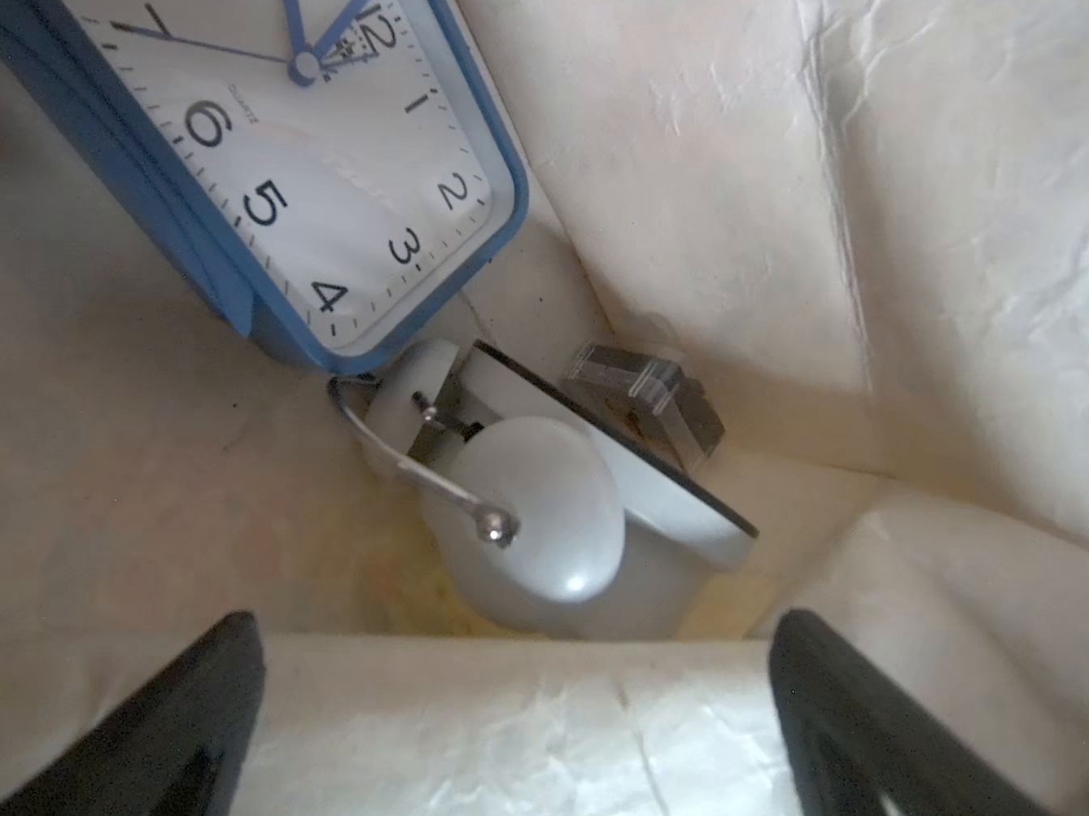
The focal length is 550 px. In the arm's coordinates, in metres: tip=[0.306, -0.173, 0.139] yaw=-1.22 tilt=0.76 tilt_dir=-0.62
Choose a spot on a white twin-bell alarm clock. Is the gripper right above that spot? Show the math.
White twin-bell alarm clock: at (537, 517)
Going straight down, the gripper lands at: (305, 472)
Error right in the image ≈ 0.026 m
Error up in the image ≈ 0.007 m, ignoring height (the point only appears below the landing spot because of the viewpoint)
Image right, in the arm's axes = (cos(yaw), sin(yaw)) = (cos(-1.22), sin(-1.22)) = (0.344, -0.939)
Image up, in the arm's axes = (-sin(yaw), cos(yaw)) = (0.939, 0.344)
Move = error right · image right + error up · image up = 0.026 · (0.344, -0.939) + 0.007 · (0.939, 0.344) = (0.016, -0.022) m
Target = tip + move = (0.306, -0.173) + (0.016, -0.022) = (0.322, -0.195) m
Distance to move = √(0.016² + (-0.022)²) = 0.027 m
Lined up (within 0.02 m)? 0.027 ≥ 0.02, so no
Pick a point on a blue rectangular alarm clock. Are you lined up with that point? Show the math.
Blue rectangular alarm clock: at (266, 104)
Going straight down, the gripper lands at: (305, 472)
Error right in the image ≈ -0.016 m
Error up in the image ≈ 0.105 m
Image right, in the arm's axes = (cos(yaw), sin(yaw)) = (cos(-1.22), sin(-1.22)) = (0.344, -0.939)
Image up, in the arm's axes = (-sin(yaw), cos(yaw)) = (0.939, 0.344)
Move = error right · image right + error up · image up = -0.016 · (0.344, -0.939) + 0.105 · (0.939, 0.344) = (0.093, 0.051) m
Target = tip + move = (0.306, -0.173) + (0.093, 0.051) = (0.399, -0.122) m
Distance to move = √(0.093² + 0.051²) = 0.106 m
Lined up (within 0.02 m)? 0.106 ≥ 0.02, so no
